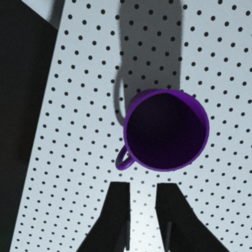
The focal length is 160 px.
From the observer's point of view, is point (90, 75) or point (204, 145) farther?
point (90, 75)

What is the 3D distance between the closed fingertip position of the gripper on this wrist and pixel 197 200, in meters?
0.251

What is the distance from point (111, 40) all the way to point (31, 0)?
300 mm

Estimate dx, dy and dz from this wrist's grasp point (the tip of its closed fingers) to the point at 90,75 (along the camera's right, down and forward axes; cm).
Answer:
(-6.5, -11.7, 14.8)

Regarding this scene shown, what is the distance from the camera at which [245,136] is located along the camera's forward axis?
10.14 inches

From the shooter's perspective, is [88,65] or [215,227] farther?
[215,227]

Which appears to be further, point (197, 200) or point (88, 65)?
point (197, 200)

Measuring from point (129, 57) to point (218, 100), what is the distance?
15.5 centimetres

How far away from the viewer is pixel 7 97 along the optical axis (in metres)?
1.093

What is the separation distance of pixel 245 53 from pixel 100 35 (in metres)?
0.214

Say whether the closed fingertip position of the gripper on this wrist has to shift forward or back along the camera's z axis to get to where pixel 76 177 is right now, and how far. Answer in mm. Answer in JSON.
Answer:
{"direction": "forward", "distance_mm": 191}

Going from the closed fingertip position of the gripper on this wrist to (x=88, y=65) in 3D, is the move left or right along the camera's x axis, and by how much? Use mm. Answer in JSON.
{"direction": "left", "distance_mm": 66}

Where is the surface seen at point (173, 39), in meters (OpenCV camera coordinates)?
(0.068, -0.124, 0.226)

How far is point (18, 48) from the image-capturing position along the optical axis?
101.7 centimetres

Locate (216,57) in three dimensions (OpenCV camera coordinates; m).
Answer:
(0.133, -0.101, 0.230)

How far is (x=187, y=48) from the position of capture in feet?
0.749

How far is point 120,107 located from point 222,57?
0.551ft

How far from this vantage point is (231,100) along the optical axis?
244 mm

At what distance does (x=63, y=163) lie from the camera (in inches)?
10.86

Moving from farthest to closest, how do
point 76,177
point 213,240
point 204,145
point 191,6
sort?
point 76,177, point 191,6, point 204,145, point 213,240

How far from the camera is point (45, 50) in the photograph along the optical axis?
3.335ft

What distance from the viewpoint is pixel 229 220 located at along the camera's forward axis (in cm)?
29.7

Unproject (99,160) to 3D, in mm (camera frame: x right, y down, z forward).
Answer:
(-46, 61, 273)

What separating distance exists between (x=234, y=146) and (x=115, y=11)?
0.281m

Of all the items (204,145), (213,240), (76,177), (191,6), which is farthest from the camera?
(76,177)

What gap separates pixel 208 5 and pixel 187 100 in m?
0.155

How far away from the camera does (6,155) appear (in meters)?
1.198
